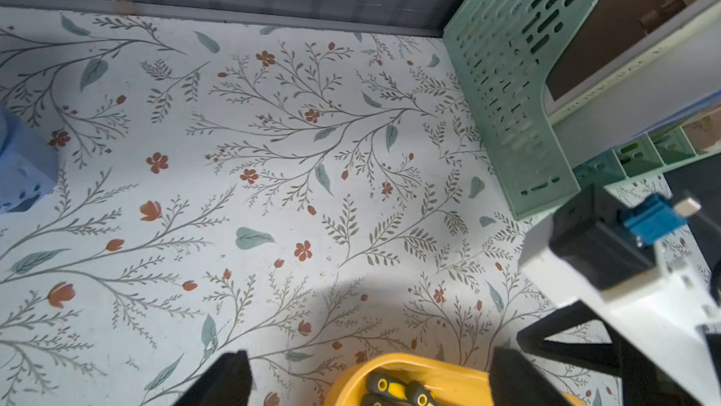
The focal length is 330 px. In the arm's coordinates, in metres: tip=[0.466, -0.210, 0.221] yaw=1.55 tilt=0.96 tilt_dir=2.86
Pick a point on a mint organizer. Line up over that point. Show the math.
Mint organizer: pixel (517, 21)
Going straight down, the gripper lands at: (277, 353)
Error right in the picture ≈ 0.201 m
Error up in the picture ≈ 0.295 m
Picture right, in the arm's axes = (cos(yaw), sin(yaw)) = (cos(1.55), sin(1.55)) = (0.021, 1.000)
Picture up, in the arm's axes = (-sin(yaw), cos(yaw)) = (-1.000, 0.021)
Move = error right × picture right + error up × picture up = 0.201 × (0.021, 1.000) + 0.295 × (-1.000, 0.021) = (-0.291, 0.207) m
New position = tip + move = (0.466, -0.210) + (-0.291, 0.207) = (0.175, -0.003) m
Distance to move = √((-0.291)² + 0.207²) = 0.357 m
Lined up to begin with (within 0.02 m)? 0.357 ≥ 0.02, so no
